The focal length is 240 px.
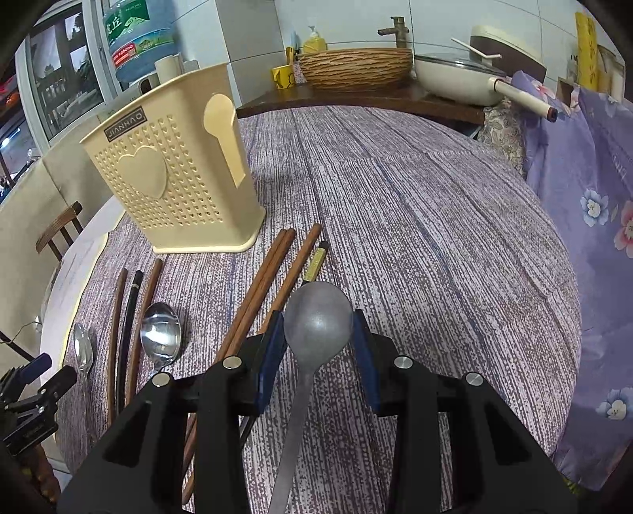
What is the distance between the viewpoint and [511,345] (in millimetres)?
116

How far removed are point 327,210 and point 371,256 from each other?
70 millimetres

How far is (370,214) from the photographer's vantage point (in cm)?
22.0

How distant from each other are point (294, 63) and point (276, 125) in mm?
651

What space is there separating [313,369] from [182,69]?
2.816 ft

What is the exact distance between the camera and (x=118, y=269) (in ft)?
0.736

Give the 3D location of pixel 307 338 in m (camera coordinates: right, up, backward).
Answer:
(-0.005, -0.041, -0.115)

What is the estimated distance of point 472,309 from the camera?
0.142 metres

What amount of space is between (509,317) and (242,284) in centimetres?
20.4

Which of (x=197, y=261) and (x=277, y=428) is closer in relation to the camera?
(x=277, y=428)

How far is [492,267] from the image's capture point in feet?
0.526

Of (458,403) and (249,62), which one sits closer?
(458,403)

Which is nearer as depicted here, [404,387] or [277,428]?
[404,387]

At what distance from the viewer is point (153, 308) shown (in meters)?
0.153

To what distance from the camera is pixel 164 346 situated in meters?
0.139

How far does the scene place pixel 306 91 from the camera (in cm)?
69.9

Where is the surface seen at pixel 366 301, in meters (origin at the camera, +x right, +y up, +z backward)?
(0.034, -0.031, -0.161)
